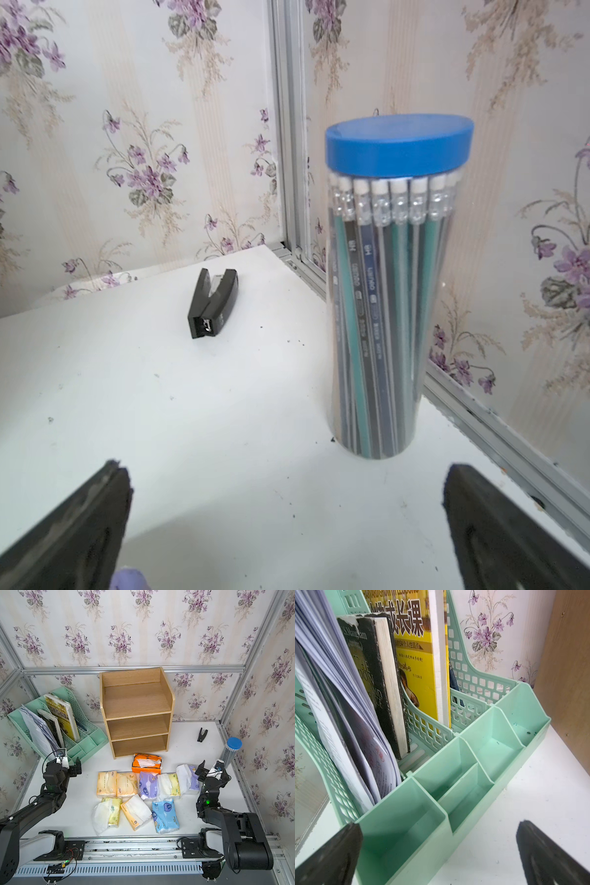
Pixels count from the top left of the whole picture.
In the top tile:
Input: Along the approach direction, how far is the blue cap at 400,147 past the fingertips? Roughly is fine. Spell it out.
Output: ninety-five millimetres
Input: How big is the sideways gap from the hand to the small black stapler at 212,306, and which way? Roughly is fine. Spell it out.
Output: left seventy-seven millimetres
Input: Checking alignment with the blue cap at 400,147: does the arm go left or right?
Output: right
